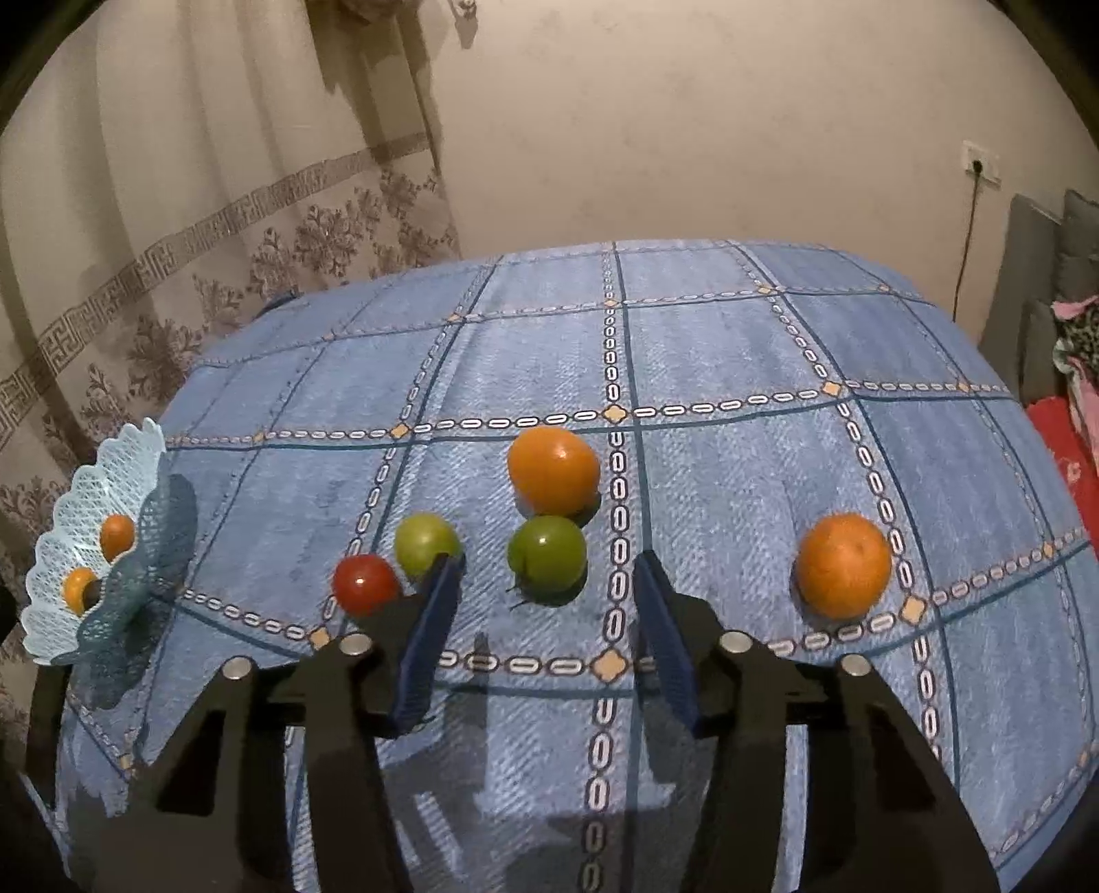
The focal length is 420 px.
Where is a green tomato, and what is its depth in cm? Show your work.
Position in the image: (547, 550)
Endpoints: (507, 555), (586, 555)
Span in the image = 586 - 507 = 79 px
Real span ≈ 2.9 cm
Distance from the camera = focal length × real span / span in the image = 420 × 2.9 / 79 = 15.4 cm
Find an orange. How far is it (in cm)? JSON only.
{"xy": [845, 562], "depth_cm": 11.4}
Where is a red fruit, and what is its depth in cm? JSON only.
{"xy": [364, 581], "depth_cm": 15.3}
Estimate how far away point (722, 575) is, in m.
0.153
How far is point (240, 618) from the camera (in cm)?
16.5
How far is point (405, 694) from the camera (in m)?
0.067
